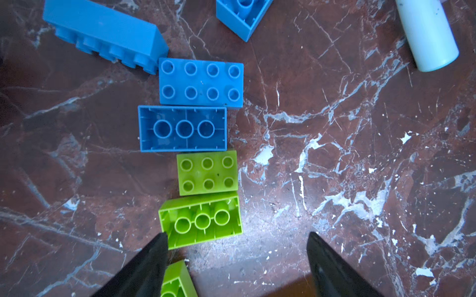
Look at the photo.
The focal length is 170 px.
Prompt: If you slide a card upward over the picture from the bottom, which of the green brick @ [199, 219] or the lime green lego @ [177, 285] disappears later?
Response: the green brick

Prompt: Would a small leftward shift of the gripper, as seen by the wrist camera, take it away from or toward the lime green lego @ [177, 285]?
Response: toward

